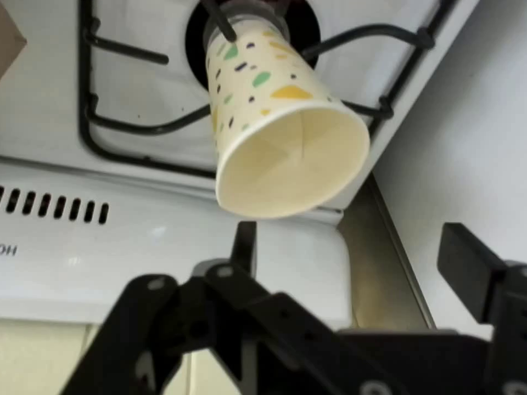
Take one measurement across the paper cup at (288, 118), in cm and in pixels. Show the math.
Actual span: about 10.5 cm
Edges: (282, 38), (296, 213)
Apparent span = sqrt((296 - 282)^2 + (213 - 38)^2) = 176 px
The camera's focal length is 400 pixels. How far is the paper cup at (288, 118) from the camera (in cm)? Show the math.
Distance from the camera = focal length * actual span / apparent span = 400 * 10.5 / 176 = 23.9 cm
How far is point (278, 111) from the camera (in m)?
0.18
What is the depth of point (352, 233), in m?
0.44
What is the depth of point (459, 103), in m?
0.35
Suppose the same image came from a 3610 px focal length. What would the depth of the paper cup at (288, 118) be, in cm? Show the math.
Distance from the camera = focal length * actual span / apparent span = 3610 * 10.5 / 176 = 215.4 cm
